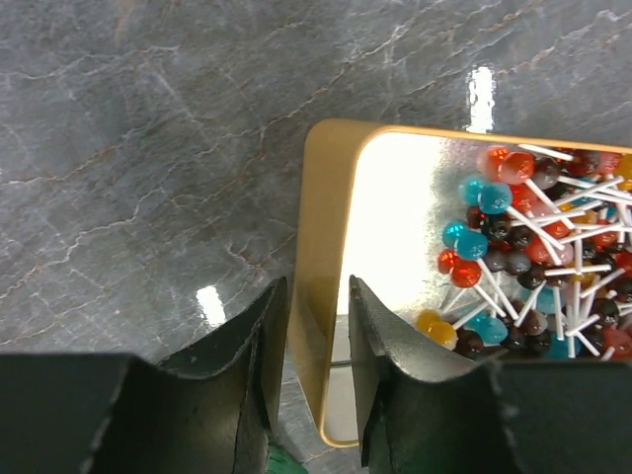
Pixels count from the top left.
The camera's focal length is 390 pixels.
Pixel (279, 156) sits 0.149 meters from the camera.
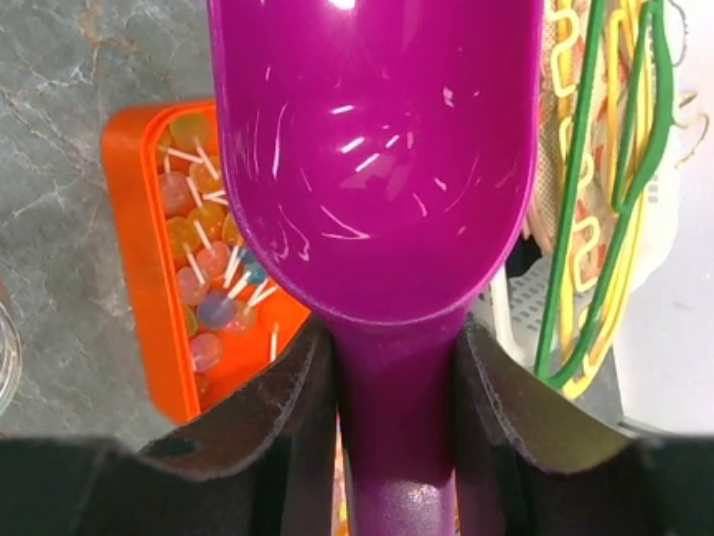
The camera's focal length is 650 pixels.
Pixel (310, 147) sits 0.116 meters from the camera.
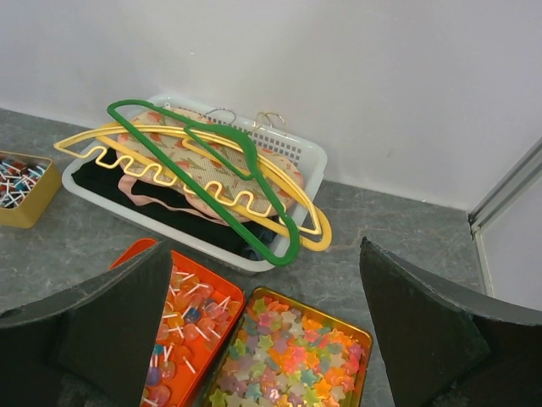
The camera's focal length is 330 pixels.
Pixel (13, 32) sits 0.587 meters from the camera.
